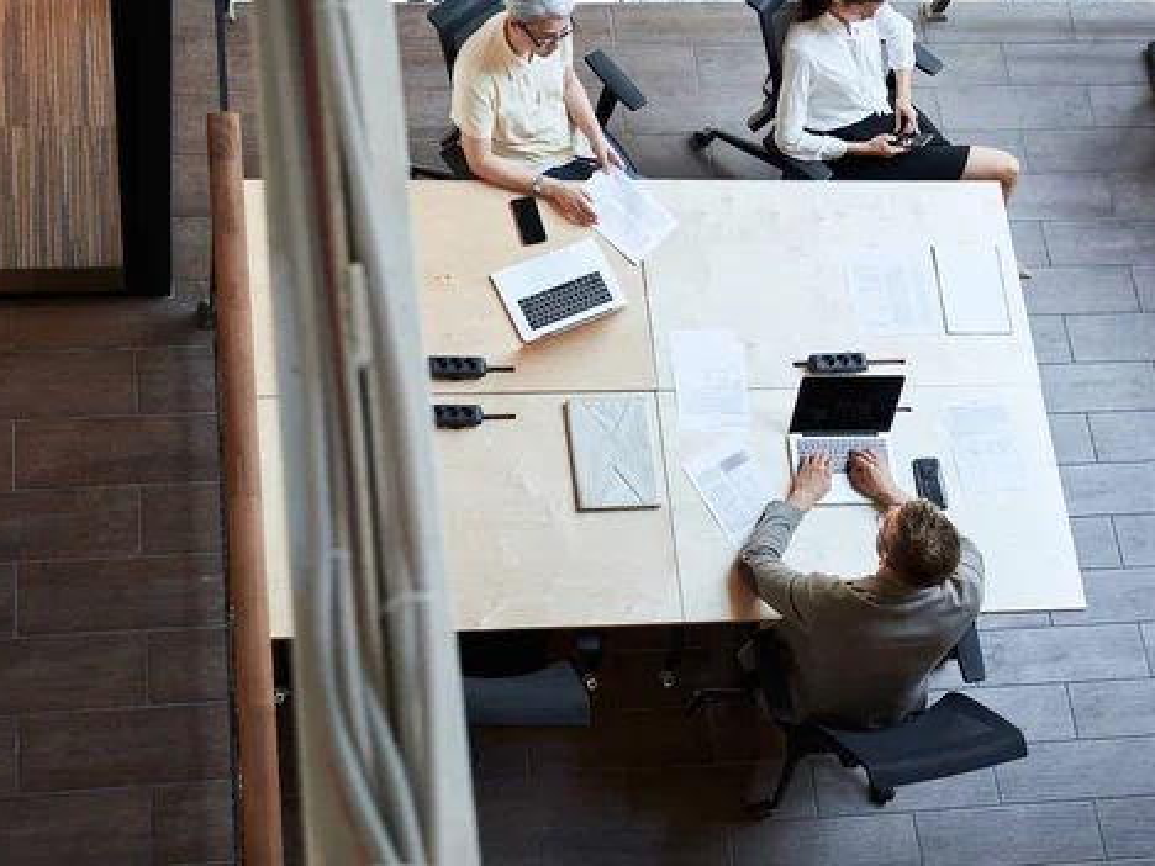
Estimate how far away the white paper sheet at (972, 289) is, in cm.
417.2
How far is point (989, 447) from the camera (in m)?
3.984
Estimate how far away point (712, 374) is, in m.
3.953
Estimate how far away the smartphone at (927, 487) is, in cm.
391.2
